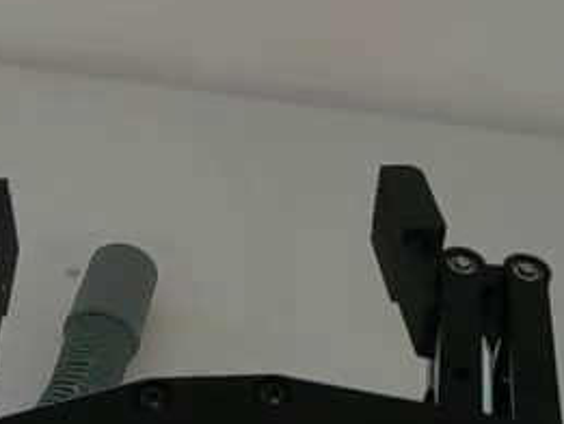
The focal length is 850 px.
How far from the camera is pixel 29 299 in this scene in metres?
0.323

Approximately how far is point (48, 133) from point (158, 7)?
90 mm

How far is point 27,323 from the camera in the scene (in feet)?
1.033

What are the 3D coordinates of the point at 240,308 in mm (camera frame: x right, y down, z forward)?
(-16, 36, 334)

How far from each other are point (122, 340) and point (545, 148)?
0.261 m

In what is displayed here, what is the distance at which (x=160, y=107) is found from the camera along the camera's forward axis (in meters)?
0.430

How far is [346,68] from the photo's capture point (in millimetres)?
445

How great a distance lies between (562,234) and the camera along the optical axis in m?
0.393

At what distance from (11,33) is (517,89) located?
0.884 feet

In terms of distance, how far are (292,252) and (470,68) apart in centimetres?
15.1

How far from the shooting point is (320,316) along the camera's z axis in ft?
1.101

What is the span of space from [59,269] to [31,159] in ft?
0.241

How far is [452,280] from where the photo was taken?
6.02 inches

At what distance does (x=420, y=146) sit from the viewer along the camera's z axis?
0.431 metres

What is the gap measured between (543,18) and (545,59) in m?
0.023

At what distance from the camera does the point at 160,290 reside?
33.4 cm

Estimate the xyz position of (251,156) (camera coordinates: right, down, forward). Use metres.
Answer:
(-0.015, -0.027, 0.410)

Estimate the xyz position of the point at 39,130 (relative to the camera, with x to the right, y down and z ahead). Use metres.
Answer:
(-0.118, -0.039, 0.403)
